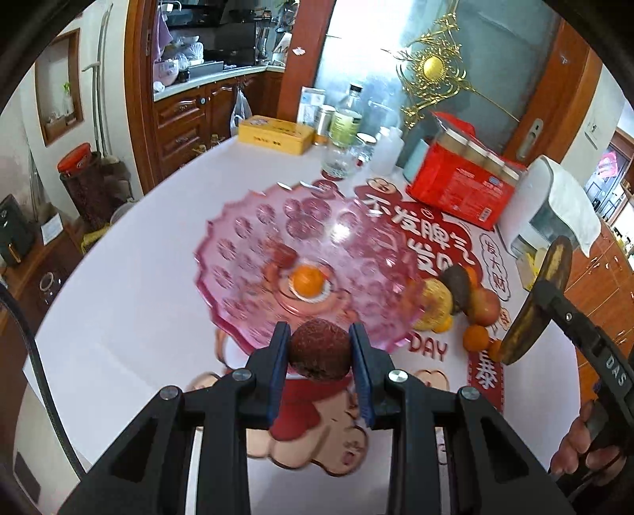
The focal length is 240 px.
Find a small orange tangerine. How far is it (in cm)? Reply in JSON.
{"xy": [307, 279], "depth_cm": 29.5}
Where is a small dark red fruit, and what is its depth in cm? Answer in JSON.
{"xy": [320, 353], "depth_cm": 9.7}
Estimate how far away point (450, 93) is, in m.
0.460
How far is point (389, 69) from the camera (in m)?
0.475
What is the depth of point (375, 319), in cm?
28.5
